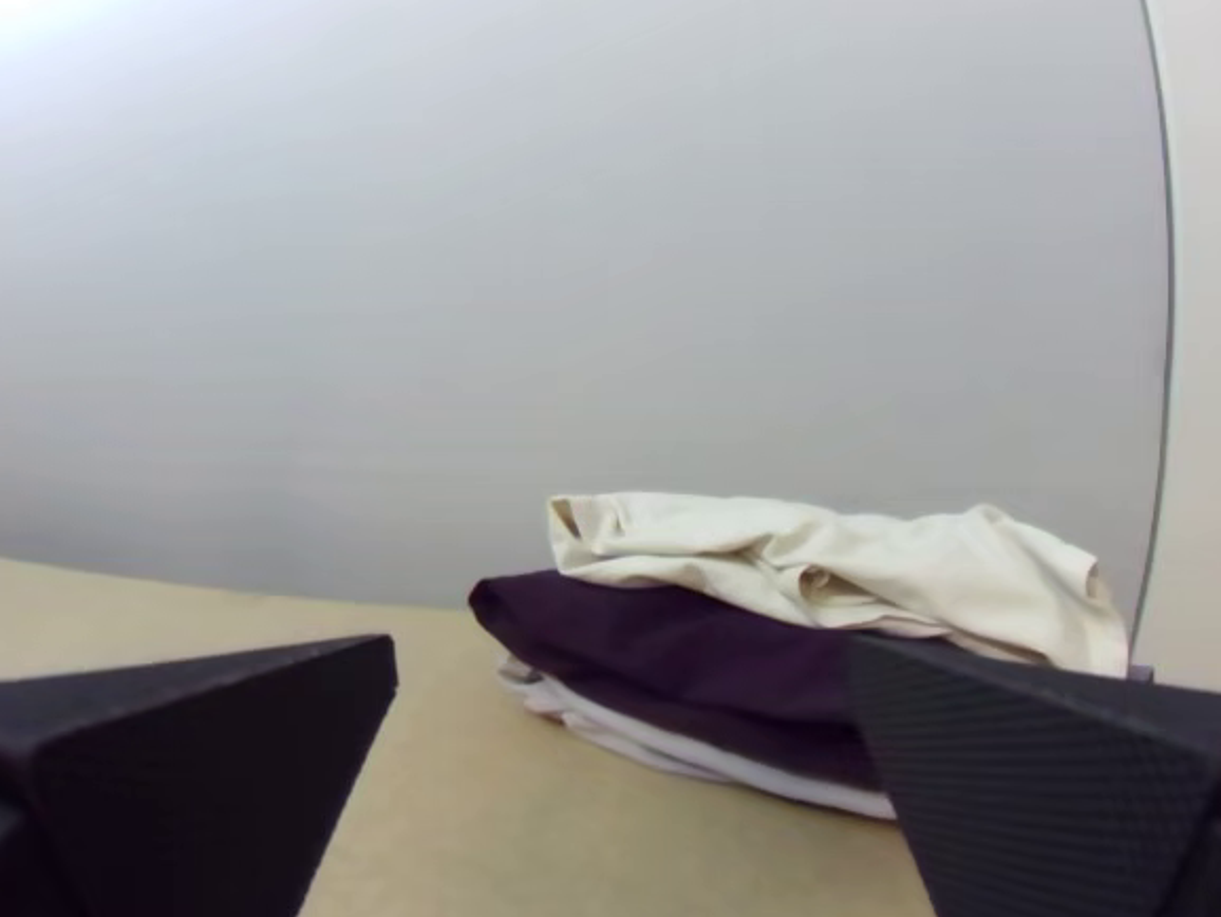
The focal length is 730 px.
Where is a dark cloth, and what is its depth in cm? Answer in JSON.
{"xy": [700, 666], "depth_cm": 34.0}
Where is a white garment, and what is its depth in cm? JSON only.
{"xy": [974, 579], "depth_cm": 30.0}
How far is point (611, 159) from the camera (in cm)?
63.1
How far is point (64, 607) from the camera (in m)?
0.489
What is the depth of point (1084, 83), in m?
0.588
